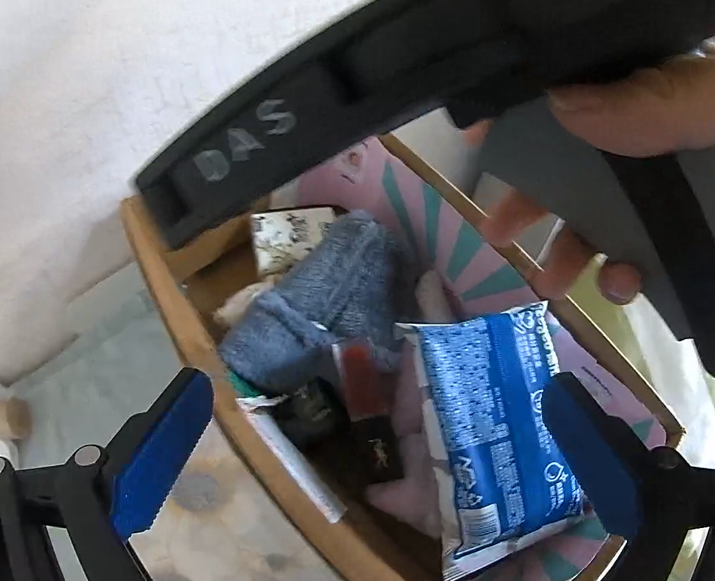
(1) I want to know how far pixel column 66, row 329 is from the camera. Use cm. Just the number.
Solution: 27
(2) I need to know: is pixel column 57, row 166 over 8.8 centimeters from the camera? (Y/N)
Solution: Y
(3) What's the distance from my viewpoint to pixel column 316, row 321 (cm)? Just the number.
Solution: 23
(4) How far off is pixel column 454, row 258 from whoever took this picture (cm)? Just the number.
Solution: 25
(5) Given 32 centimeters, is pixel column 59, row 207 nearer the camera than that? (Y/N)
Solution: Y
